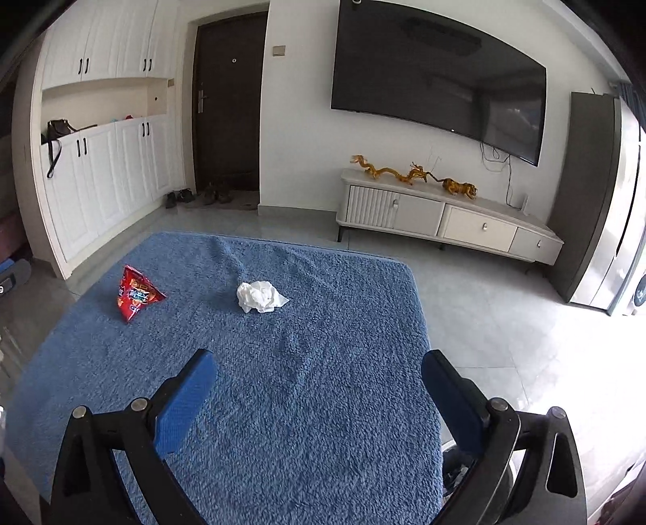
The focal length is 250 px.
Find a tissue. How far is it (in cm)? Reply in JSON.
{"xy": [261, 297], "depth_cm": 32.7}
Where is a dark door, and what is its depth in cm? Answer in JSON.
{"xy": [228, 105], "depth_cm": 178.2}
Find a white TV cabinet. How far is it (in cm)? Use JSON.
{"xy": [444, 218], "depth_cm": 133.1}
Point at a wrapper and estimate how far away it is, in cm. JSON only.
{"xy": [135, 297], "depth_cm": 30.0}
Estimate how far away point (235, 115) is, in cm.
183.9
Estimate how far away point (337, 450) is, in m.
0.191
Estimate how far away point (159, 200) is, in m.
1.931
